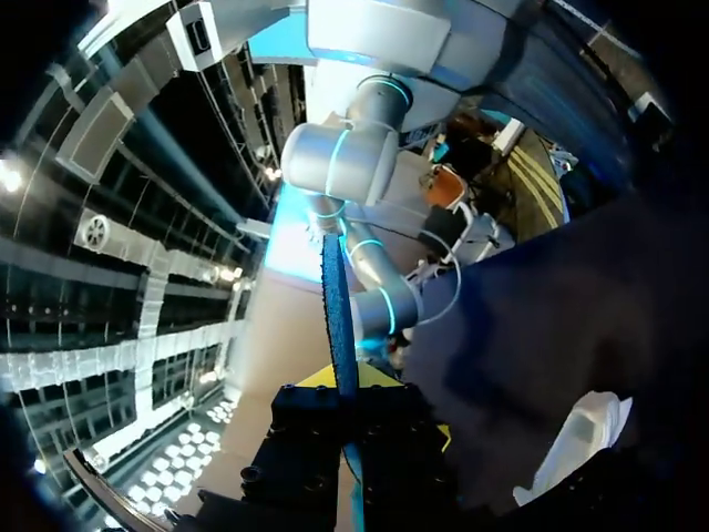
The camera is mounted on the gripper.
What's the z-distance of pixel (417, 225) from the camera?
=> 209.4 cm.
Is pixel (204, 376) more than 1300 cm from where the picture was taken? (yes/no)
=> No.
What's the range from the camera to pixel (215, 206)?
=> Roughly 654.0 cm.
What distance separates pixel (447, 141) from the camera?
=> It's about 193.3 cm away.
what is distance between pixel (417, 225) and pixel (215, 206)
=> Looks like 696.8 cm.
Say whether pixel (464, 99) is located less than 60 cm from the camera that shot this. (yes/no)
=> Yes.
